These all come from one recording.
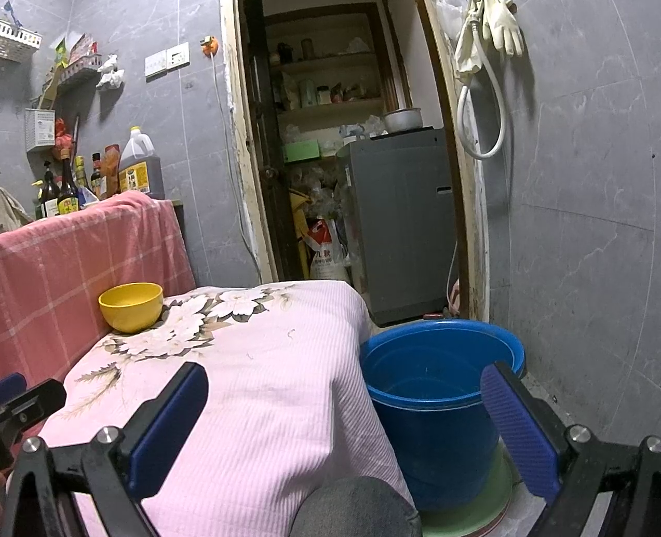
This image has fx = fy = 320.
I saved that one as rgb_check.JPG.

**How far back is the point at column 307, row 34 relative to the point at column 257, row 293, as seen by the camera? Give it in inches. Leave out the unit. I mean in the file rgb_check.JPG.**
52.7

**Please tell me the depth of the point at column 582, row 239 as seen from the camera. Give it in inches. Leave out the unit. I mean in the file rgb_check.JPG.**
23.3

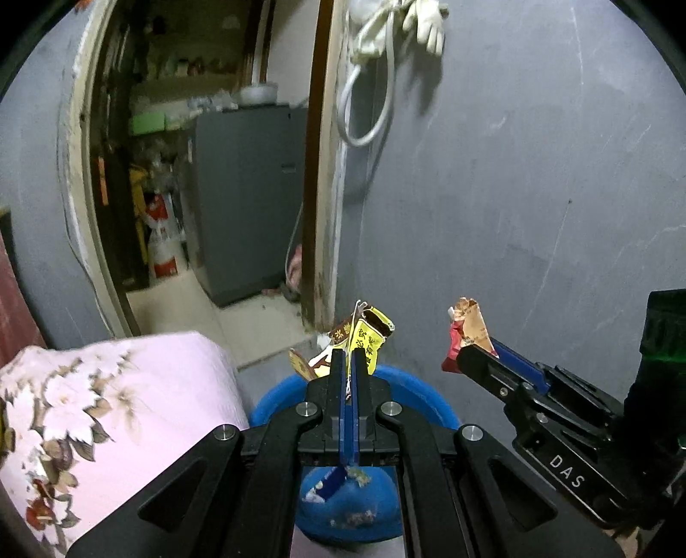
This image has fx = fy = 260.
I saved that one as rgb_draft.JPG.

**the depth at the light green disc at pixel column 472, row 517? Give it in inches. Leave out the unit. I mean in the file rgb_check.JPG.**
17.0

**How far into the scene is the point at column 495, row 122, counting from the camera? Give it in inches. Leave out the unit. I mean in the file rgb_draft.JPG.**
16.6

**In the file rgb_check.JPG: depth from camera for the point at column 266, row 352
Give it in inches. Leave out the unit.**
14.7

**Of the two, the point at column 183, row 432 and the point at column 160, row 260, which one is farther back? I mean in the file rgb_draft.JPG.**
point at column 160, row 260

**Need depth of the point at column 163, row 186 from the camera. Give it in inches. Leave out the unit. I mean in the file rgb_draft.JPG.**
45.6

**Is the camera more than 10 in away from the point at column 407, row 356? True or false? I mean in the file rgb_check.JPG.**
True

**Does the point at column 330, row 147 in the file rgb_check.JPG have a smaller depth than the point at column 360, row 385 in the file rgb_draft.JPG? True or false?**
False

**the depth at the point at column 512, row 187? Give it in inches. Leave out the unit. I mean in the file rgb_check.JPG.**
34.9

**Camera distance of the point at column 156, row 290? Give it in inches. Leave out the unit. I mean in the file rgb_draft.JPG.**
47.0

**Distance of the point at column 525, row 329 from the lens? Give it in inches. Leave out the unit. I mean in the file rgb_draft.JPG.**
20.1

